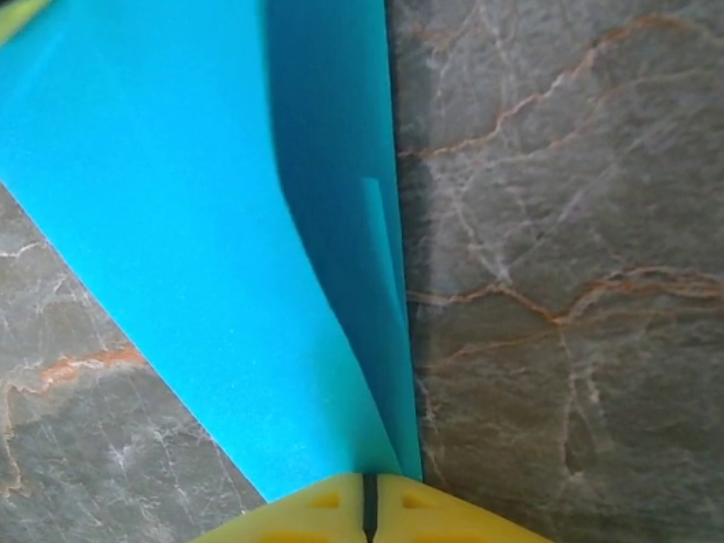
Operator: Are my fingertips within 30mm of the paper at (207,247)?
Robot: Nope
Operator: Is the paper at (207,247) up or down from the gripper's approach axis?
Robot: Up
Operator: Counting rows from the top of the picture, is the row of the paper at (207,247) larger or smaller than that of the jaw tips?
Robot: Smaller
